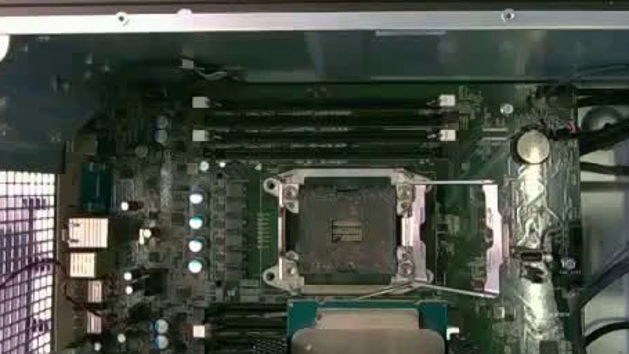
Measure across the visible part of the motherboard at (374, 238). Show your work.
Actual span ≈ 28.2 cm
Opposite edges: (107, 244), (580, 235)
Apparent span = sqrt((580 - 107)^2 + (244 - 235)^2) = 473 px
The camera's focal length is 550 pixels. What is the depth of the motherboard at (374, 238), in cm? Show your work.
Distance from the camera = focal length * actual span / apparent span = 550 * 28.2 / 473 = 32.8 cm
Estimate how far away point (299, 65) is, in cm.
31.0
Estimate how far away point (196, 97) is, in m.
0.326
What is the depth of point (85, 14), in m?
0.196
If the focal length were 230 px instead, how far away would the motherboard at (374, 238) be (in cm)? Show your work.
Distance from the camera = focal length * actual span / apparent span = 230 * 28.2 / 473 = 13.7 cm
